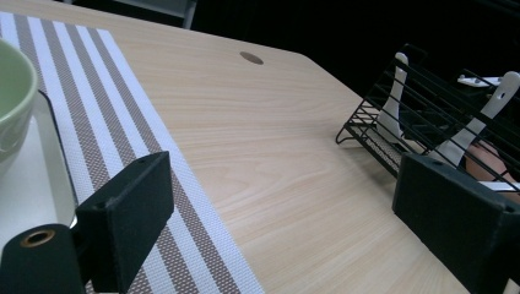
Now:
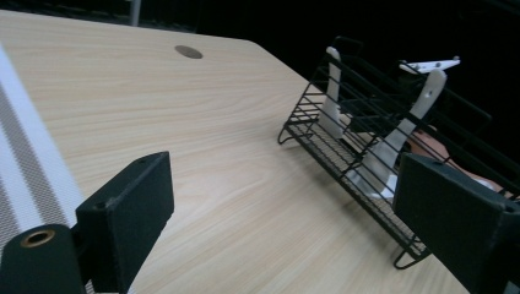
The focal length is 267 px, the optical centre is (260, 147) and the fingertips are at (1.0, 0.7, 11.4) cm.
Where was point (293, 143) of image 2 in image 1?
[350, 144]
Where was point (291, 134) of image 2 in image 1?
[351, 133]
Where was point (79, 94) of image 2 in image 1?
[171, 81]
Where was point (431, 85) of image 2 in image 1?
[504, 88]
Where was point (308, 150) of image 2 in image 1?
[368, 148]
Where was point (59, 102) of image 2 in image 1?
[157, 85]
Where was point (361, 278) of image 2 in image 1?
[424, 268]
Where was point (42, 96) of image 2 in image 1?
[145, 79]
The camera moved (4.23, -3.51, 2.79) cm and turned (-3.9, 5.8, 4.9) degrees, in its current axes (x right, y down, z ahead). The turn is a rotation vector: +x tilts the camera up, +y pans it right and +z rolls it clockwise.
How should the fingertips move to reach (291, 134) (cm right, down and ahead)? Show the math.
In image 1: (351, 133)
Lens distortion: small
Without the rotation = (351, 133) rotated by (3.9, -5.8, -4.9) degrees = (320, 109)
Shift in x = 320 − 291 = 29 px
Pixels from centre = 320 − 260 = 60 px
Depth = (focal length × move right − pixels from centre × move ahead) / shift = (267 × 4.23 − 60 × 2.79) / 29 = (1129.41 − 167.4) / 29 = 962.01 / 29 = 33.2 cm
Right of the camera = (x − centre x) × depth / focal length = (291 − 260) × 33.2 / 267 = 3.9 cm
Down from the camera = (y − centre y) × depth / focal length = (134 − 147) × 33.2 / 267 = -1.6 cm
From the fingertips = (right, down, depth) − fingertips = (3.9, -1.6, 33.2) − (1.0, 0.7, 11.4) = (2.9, -2.3, 21.8) cm
Would the fingertips close on that exact spot? no
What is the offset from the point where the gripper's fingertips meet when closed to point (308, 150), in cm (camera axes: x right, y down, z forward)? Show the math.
In image 1: (368, 148)
Lens distortion: small
Without the rotation = (368, 148) rotated by (3.9, -5.8, -4.9) degrees = (337, 122)
Shift in x = 337 − 308 = 29 px
Pixels from centre = 337 − 260 = 77 px
Depth = (focal length × move right − pixels from centre × move ahead) / shift = (267 × 4.23 − 77 × 2.79) / 29 = (1129.41 − 214.83) / 29 = 914.58 / 29 = 31.5 cm
Right of the camera = (x − centre x) × depth / focal length = (308 − 260) × 31.5 / 267 = 5.7 cm
Down from the camera = (y − centre y) × depth / focal length = (150 − 147) × 31.5 / 267 = 0.4 cm
From the fingertips = (right, down, depth) − fingertips = (5.7, 0.4, 31.5) − (1.0, 0.7, 11.4) = (4.7, -0.3, 20.1) cm
Would the fingertips close on that exact spot? no
